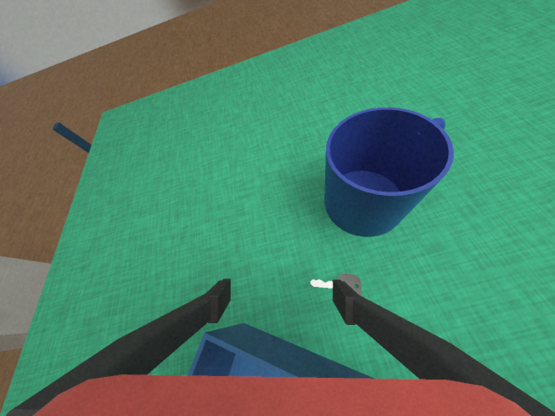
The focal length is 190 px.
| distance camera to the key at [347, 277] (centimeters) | 19.7 |
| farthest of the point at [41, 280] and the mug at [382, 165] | point at [41, 280] |
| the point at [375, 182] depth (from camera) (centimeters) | 23.6 |
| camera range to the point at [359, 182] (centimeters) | 24.0 |
